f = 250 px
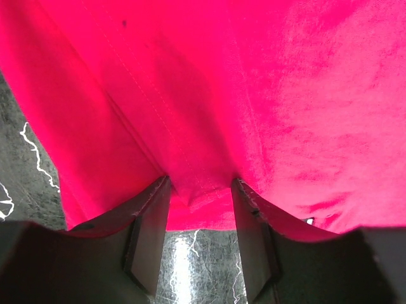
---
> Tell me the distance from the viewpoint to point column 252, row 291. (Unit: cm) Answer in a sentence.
From the look of it, point column 252, row 291 is 9.9 centimeters from the camera.
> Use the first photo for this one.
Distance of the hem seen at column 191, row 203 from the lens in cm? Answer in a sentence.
The photo places the hem seen at column 191, row 203 at a depth of 15.4 centimeters.
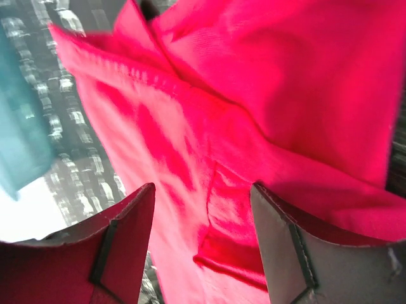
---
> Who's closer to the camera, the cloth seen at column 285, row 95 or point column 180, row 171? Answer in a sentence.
Comparing the cloth seen at column 285, row 95 with point column 180, row 171, the nearer to the camera is the cloth seen at column 285, row 95.
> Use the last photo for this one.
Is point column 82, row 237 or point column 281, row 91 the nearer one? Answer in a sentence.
Of the two, point column 82, row 237 and point column 281, row 91, the one nearest the camera is point column 82, row 237.
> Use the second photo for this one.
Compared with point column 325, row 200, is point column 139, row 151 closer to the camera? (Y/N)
N
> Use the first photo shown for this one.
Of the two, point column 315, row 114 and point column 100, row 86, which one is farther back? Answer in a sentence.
Comparing point column 100, row 86 and point column 315, row 114, the more distant object is point column 315, row 114.
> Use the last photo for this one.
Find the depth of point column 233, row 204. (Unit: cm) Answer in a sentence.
The distance from the camera to point column 233, row 204 is 14.8 centimeters.
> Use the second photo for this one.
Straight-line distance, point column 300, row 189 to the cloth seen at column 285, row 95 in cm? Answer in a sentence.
distance from point column 300, row 189 to the cloth seen at column 285, row 95 is roughly 4.5 centimeters
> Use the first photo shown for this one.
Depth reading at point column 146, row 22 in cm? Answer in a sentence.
Measured from the camera, point column 146, row 22 is 11.3 centimeters away.
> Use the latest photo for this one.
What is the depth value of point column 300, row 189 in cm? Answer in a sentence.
Point column 300, row 189 has a depth from the camera of 11.8 centimeters.
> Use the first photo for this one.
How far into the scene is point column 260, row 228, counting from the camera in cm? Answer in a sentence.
Relative to the camera, point column 260, row 228 sits at a depth of 8.6 centimeters.
